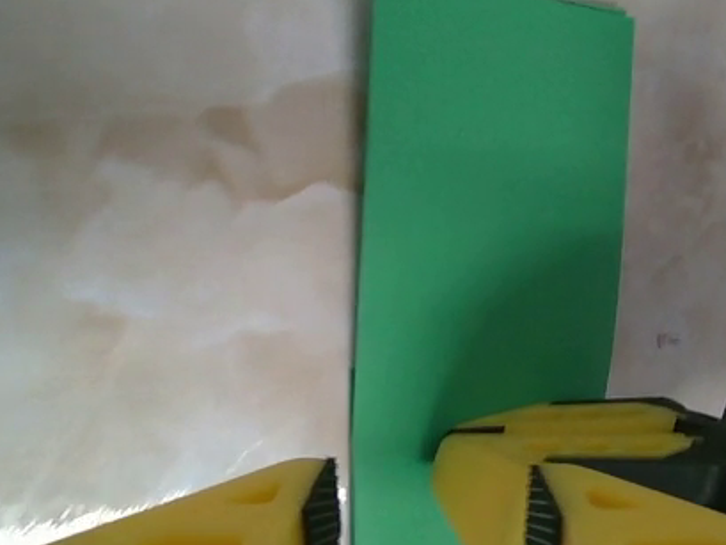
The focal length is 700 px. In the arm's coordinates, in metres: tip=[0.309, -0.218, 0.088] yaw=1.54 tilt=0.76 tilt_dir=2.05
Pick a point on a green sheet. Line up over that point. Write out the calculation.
Green sheet: at (497, 126)
Where the gripper would land: (215, 366)
Error right in the picture ≈ 0.079 m
Error up in the picture ≈ 0.053 m
Picture right, in the arm's axes = (cos(yaw), sin(yaw)) = (cos(1.54), sin(1.54)) = (0.031, 1.000)
Picture up, in the arm's axes = (-sin(yaw), cos(yaw)) = (-1.000, 0.031)
Move = error right × picture right + error up × picture up = 0.079 × (0.031, 1.000) + 0.053 × (-1.000, 0.031) = (-0.051, 0.081) m
Target = tip + move = (0.309, -0.218) + (-0.051, 0.081) = (0.258, -0.137) m
Distance to move = √((-0.051)² + 0.081²) = 0.096 m
Lined up already (within 0.02 m)? 0.096 ≥ 0.02, so no
